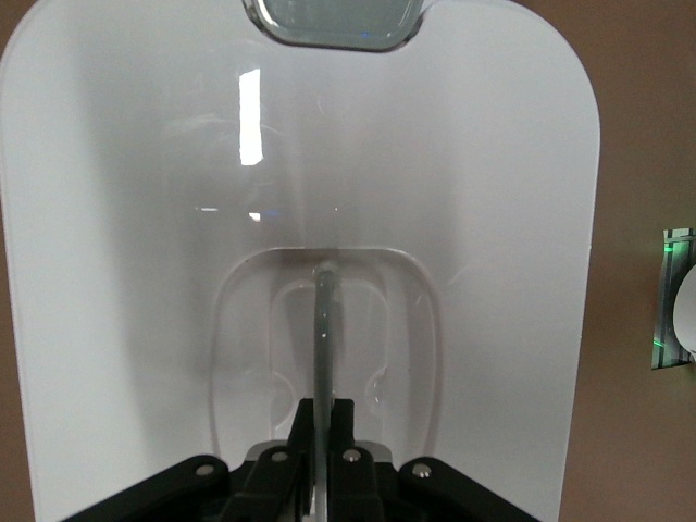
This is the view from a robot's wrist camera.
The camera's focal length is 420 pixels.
(1) Give a pixel on the lid, and its distance along the optical axis in millimeters. Return JSON.
Solution: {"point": [141, 216], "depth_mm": 164}
(2) Any idea how far the point at <270, 269> is from the point at <575, 98> in millimeters? A rough figure will do. Return JSON.
Solution: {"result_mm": 144}
(3) Depth of the point at <126, 281> from the viewer in millimeters? A rough figure will do. Return JSON.
Solution: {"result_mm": 167}
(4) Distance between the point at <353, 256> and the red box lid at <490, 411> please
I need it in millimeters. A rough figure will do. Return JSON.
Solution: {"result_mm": null}
